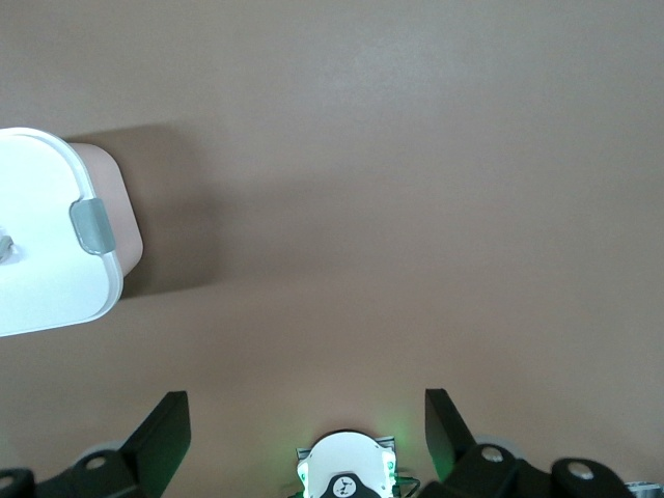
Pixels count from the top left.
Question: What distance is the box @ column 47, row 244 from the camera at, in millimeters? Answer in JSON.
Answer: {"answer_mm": 464}

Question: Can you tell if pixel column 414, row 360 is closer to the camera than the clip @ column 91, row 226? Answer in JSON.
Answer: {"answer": false}

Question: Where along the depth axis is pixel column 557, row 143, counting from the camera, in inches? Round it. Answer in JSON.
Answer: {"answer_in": 23}

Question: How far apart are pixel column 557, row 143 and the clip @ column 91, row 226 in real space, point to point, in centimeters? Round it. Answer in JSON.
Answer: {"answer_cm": 64}

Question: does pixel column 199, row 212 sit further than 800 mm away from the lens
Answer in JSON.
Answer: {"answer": false}

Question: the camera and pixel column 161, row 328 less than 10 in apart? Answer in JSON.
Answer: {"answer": false}

